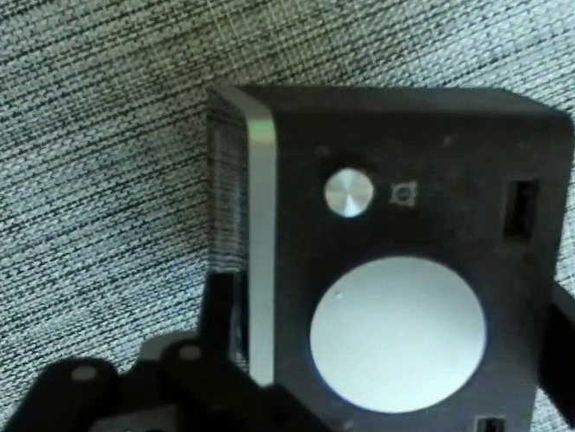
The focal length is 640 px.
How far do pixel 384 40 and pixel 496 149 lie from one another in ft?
0.256

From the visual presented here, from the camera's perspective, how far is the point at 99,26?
0.618 ft

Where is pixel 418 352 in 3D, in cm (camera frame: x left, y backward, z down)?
(-3.0, -14.7, 3.1)

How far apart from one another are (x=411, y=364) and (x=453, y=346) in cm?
1.0

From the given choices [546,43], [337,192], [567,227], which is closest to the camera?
[337,192]

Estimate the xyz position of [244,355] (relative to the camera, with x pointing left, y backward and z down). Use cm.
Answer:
(1.0, -15.0, 3.3)

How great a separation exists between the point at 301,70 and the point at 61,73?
7.4cm

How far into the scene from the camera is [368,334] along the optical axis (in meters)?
0.146

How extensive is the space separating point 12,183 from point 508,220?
153 millimetres

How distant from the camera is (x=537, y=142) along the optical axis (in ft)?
0.452

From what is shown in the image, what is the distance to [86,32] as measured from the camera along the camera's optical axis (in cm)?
18.9

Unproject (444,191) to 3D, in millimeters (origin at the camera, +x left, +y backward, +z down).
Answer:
(-34, -139, -5)

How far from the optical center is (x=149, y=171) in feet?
0.682

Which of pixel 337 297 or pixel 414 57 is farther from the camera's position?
pixel 414 57

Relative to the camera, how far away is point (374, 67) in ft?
0.672

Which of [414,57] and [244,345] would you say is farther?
[414,57]

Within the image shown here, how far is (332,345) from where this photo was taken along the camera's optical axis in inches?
5.74

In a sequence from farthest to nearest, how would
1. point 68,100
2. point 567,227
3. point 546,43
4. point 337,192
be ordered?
point 567,227 → point 546,43 → point 68,100 → point 337,192

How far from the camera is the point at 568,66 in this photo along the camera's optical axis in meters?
0.220

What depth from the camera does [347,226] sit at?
14.0 centimetres

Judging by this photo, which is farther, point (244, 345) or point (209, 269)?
point (209, 269)
